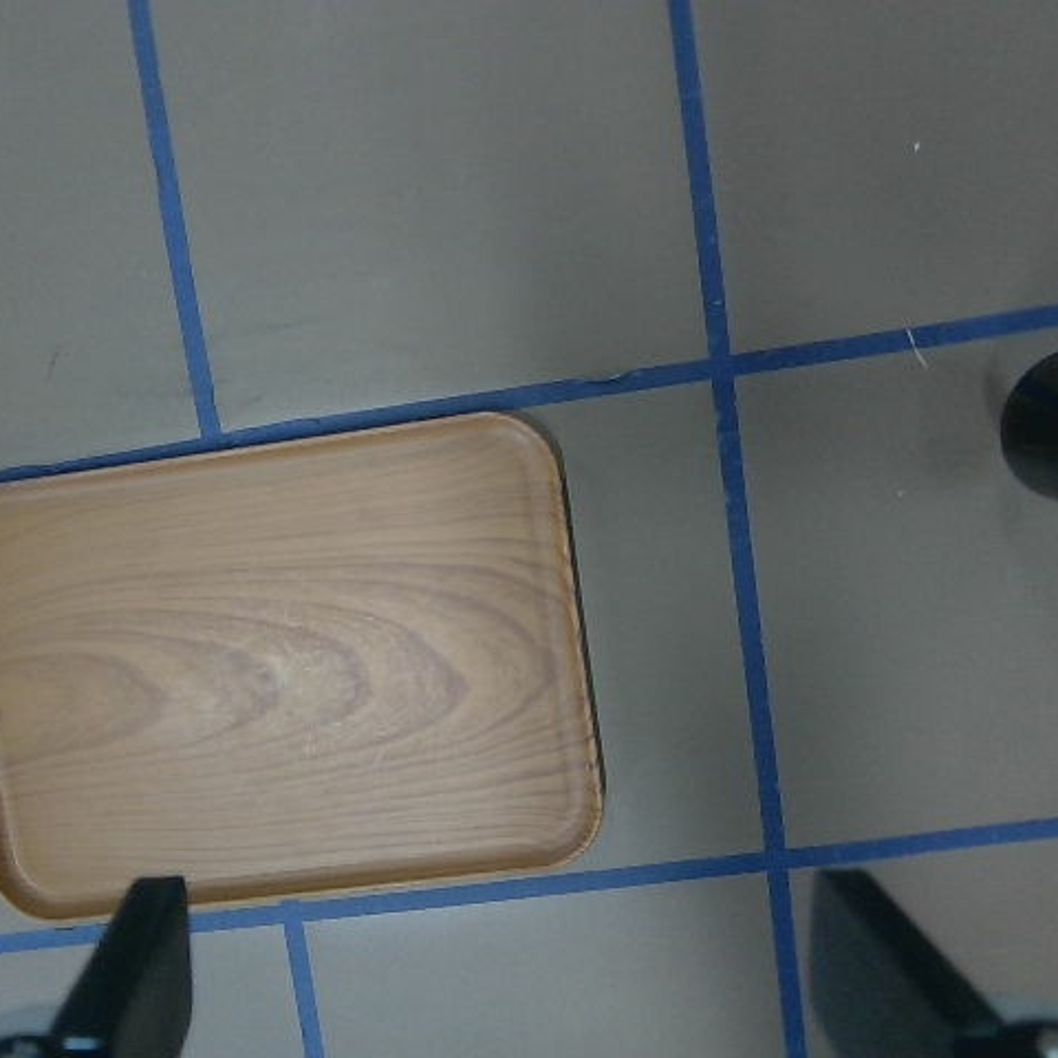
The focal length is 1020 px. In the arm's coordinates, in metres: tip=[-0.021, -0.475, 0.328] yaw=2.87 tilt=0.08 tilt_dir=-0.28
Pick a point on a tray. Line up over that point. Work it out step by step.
Tray: at (278, 671)
Where the gripper would land: (495, 579)
Error right in the image ~ -0.106 m
Error up in the image ~ -0.046 m
Image right, in the arm's axes = (cos(yaw), sin(yaw)) = (cos(2.87), sin(2.87)) = (-0.963, 0.268)
Image up, in the arm's axes = (-sin(yaw), cos(yaw)) = (-0.268, -0.963)
Move = error right * image right + error up * image up = -0.106 * (-0.963, 0.268) + (-0.046) * (-0.268, -0.963) = (0.114, 0.016) m
Target = tip + move = (-0.021, -0.475) + (0.114, 0.016) = (0.093, -0.459) m
Length of the move = sqrt(0.114**2 + 0.016**2) = 0.115 m
Already lined up (within 0.02 m)? 0.115 >= 0.02, so no
